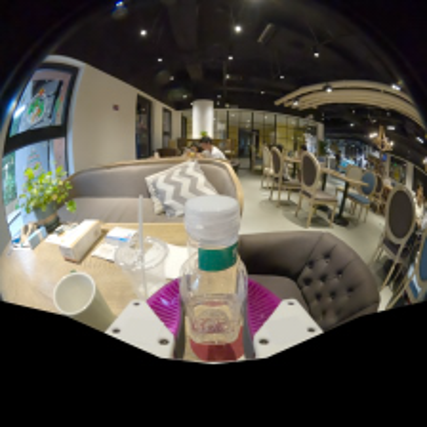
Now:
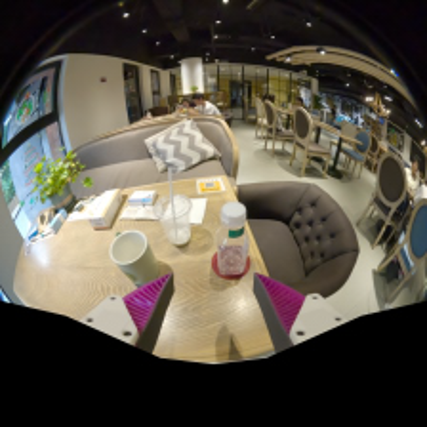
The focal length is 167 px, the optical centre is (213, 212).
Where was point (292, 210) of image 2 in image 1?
[302, 264]
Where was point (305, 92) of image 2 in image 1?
[311, 139]
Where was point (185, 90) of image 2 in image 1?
[195, 134]
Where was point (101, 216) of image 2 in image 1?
[71, 246]
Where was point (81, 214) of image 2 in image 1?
[57, 238]
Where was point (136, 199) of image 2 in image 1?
[113, 236]
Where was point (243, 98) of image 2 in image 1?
[250, 147]
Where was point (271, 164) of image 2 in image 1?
[276, 215]
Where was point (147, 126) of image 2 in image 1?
[150, 163]
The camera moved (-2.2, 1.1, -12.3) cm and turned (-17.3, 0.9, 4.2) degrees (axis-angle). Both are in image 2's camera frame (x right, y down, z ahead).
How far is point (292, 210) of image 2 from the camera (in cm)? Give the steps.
Same point in image 1: (302, 264)
Lens distortion: too large to triangulate
Estimated depth ≈ 75.6 cm
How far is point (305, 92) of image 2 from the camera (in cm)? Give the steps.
Same point in image 1: (311, 139)
Lens distortion: too large to triangulate
Estimated depth ≈ 430.2 cm
